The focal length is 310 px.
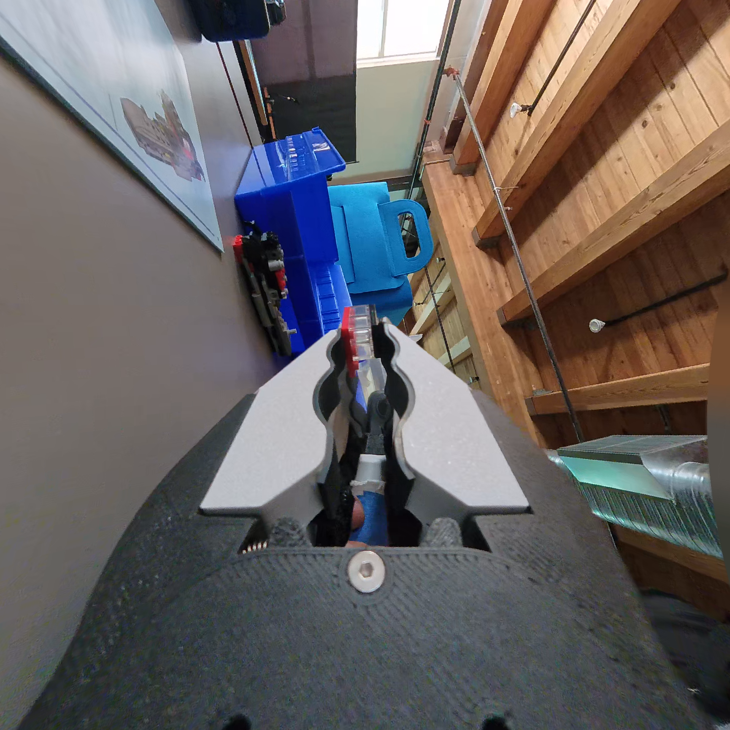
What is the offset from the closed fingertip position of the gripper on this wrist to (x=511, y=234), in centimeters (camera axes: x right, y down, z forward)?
(147.1, -129.1, 292.2)

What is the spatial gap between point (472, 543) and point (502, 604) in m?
0.016

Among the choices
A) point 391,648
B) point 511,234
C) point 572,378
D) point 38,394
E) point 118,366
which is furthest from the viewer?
point 572,378

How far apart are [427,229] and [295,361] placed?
0.672 meters

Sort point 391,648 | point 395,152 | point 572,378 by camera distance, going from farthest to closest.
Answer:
point 395,152
point 572,378
point 391,648

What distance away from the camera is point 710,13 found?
182.9 centimetres

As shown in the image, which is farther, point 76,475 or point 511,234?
point 511,234

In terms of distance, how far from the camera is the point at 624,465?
178.8 centimetres

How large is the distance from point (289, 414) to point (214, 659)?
5.2 centimetres

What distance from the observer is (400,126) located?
14.133 ft

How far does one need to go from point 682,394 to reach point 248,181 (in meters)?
2.926

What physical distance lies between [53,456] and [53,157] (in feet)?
0.245

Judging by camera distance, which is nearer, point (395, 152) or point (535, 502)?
point (535, 502)

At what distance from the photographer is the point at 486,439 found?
0.259 ft

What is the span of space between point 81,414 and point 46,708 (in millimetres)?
52

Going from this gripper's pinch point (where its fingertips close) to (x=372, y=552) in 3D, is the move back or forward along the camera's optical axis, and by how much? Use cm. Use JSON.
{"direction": "back", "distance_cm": 9.9}

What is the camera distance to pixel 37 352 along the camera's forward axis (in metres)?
0.064

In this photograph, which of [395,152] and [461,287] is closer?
[461,287]

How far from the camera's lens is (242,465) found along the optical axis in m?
0.072

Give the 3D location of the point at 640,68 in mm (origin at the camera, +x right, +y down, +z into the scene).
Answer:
(2006, -2164, 2234)

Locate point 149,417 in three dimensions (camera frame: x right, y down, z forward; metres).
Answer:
(-0.068, 0.017, 0.096)

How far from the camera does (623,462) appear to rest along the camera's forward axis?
1.775 metres

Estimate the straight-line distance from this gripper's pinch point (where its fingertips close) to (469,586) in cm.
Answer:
11.7

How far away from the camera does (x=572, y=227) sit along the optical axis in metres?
3.066

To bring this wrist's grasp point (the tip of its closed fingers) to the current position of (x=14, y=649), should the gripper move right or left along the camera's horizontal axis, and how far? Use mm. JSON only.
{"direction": "left", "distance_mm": 58}

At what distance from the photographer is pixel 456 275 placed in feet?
14.275

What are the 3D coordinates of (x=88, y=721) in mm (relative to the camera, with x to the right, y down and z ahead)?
(-33, 43, 37)
